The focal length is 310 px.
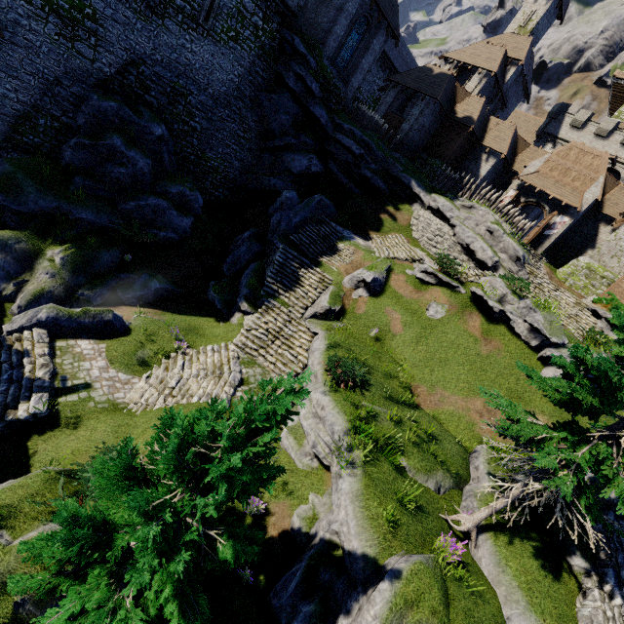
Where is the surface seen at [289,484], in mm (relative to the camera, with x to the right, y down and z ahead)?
(-739, 5550, 10062)

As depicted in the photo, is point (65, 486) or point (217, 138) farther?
point (217, 138)

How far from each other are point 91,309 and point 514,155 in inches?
1575

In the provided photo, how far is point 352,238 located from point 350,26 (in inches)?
630

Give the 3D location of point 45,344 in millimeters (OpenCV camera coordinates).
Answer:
(-10356, 1269, 12117)

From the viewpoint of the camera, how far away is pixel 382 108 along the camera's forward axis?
32.7m

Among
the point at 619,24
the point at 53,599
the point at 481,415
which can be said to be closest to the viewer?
the point at 53,599

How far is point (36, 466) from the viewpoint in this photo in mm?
9859

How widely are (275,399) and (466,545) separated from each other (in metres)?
9.18

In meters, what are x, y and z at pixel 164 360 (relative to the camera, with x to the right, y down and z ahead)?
(-6.81, 2.22, 14.38)

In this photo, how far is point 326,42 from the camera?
2331 cm

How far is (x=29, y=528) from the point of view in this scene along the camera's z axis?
299 inches

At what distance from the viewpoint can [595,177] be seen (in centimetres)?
2630

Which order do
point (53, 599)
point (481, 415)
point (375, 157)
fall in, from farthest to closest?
point (375, 157)
point (481, 415)
point (53, 599)

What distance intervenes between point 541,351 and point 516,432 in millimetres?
12203

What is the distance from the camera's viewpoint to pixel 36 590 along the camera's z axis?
610cm

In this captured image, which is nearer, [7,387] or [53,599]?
[53,599]

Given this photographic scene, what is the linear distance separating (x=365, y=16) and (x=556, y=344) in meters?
27.2

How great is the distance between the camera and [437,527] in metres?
8.98

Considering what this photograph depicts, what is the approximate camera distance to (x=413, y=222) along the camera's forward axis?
27047 millimetres

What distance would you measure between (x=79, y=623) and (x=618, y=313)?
13.3 m

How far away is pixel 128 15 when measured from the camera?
17.0 m

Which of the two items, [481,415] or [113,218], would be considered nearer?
[481,415]
